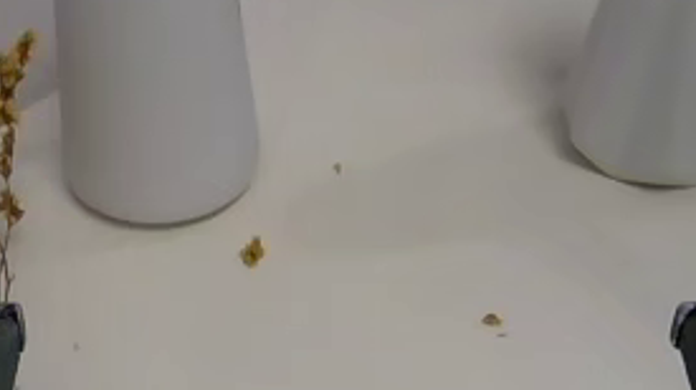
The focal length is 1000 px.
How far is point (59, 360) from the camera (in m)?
0.34
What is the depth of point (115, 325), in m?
0.35
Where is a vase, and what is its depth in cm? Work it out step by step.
Pixel: (158, 107)
Edge pixels: (55, 26), (240, 16)
Apparent size = sqrt((240 - 55)**2 + (26 - 16)**2) = 185 px
True size ~ 6.8 cm
Depth = focal length * true size / apparent size = 1000 * 6.8 / 185 = 36.8 cm
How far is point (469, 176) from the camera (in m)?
0.40
